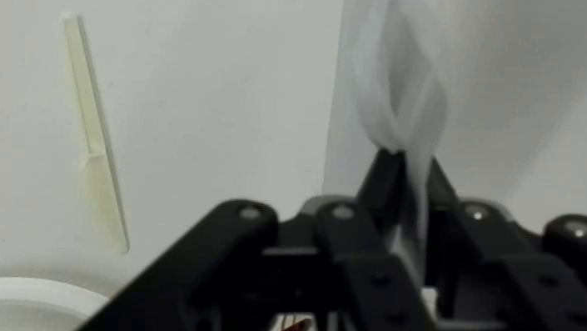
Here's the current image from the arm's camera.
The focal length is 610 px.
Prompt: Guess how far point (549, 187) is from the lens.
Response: 419 millimetres

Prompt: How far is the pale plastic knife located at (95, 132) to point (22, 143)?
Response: 43 millimetres

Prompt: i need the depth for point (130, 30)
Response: 347 millimetres

